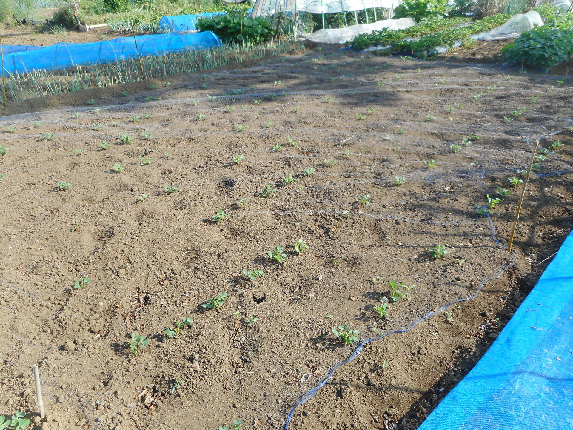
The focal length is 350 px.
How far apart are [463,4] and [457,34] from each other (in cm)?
585

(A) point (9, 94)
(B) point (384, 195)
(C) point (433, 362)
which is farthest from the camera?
(A) point (9, 94)

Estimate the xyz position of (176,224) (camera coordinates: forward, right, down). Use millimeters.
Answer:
(2877, -917, 78)

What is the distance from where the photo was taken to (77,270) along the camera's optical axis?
2.46m

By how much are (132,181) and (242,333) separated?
2.16m

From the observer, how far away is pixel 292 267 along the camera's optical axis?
2.47 metres

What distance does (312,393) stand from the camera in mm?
1729

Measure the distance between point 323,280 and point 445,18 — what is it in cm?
1279

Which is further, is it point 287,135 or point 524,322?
point 287,135

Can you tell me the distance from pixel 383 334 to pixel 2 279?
8.29 feet

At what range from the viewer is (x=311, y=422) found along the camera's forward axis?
1641 mm

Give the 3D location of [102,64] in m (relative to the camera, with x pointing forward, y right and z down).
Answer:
(7.47, -3.97, -3.24)

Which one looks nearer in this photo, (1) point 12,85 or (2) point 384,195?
(2) point 384,195

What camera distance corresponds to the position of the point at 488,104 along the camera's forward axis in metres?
5.10

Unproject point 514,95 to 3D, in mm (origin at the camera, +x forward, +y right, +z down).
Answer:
(5367, 3545, -1860)

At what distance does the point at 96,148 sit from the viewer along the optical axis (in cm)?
405

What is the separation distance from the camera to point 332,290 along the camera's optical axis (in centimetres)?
229

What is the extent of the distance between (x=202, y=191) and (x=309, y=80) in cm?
429

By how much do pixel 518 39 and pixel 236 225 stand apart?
24.5ft

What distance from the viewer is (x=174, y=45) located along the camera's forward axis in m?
8.65

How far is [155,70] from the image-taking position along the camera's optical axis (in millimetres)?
7074

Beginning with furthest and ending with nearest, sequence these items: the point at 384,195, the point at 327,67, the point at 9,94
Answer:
the point at 327,67 > the point at 9,94 > the point at 384,195

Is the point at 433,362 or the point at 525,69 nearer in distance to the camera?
the point at 433,362
